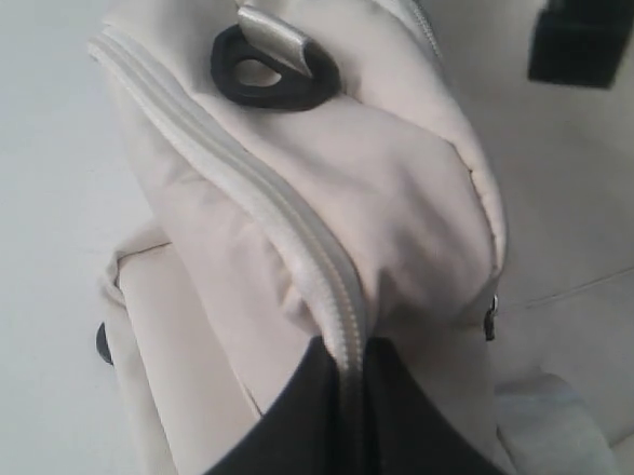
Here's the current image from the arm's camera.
- To get the tool pointing straight at the white zipper @ (322, 270), which way do I go and by how much?
- 0.2 in to the left, then 1.1 in up
